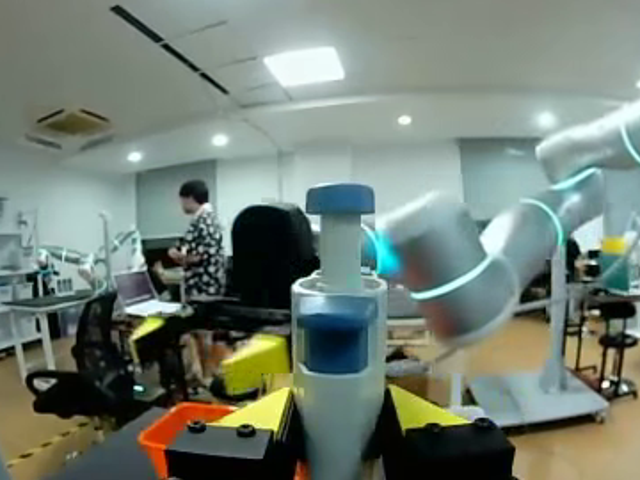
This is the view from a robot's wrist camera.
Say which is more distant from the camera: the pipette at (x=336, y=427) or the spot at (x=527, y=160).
Farther: the spot at (x=527, y=160)

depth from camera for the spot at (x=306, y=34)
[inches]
Estimated at 99.1 inches.

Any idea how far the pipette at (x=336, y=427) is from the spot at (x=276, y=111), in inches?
The distance is about 159.7 inches.

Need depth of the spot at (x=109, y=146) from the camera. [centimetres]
I'd estimate 423.5 centimetres.

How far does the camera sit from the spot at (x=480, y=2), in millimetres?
Looks like 1991 millimetres.

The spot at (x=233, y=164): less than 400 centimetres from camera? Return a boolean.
false

